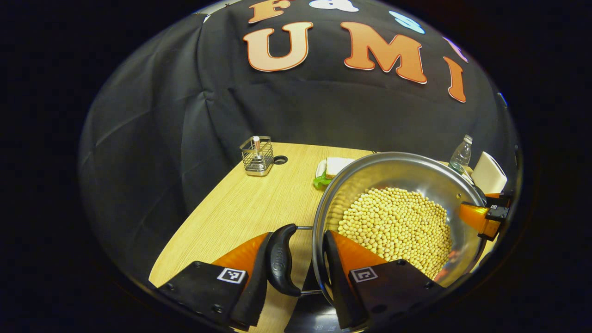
Q1. Let me know whether the steel pot @ column 407, row 171 is farther from the camera than 9.2 centimetres. Reply YES or NO.
A1. YES

Q2. The spot at column 212, row 265 and the spot at column 259, row 246: which one is nearer to the camera?
A2. the spot at column 212, row 265

Q3. I need to know: is the spot at column 355, row 248 nearer the camera than the spot at column 339, row 269 is? Reply YES or NO.
A3. NO

Q4. Give me the depth of the spot at column 371, row 201.
A4. around 18.7 centimetres

Q5. What's the distance between the steel pot @ column 407, row 171 and the spot at column 267, row 87?
A5. around 61.6 centimetres

